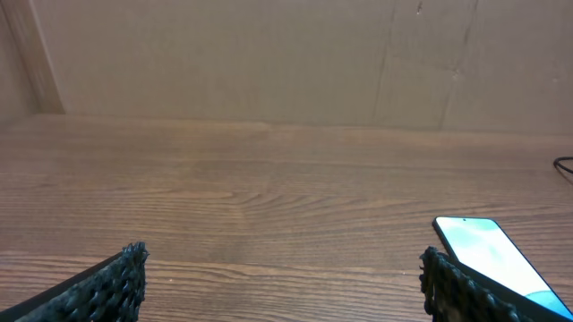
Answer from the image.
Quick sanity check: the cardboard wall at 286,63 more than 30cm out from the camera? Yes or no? yes
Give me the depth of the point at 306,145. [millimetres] Roughly 536mm from the viewpoint.
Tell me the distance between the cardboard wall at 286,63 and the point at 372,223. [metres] Best guess: 0.355m.
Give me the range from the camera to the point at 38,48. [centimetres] Estimated at 56.6cm.
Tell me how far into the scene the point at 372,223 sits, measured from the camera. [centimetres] I'd estimate 36.0cm.
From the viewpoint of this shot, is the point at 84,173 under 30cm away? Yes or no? no
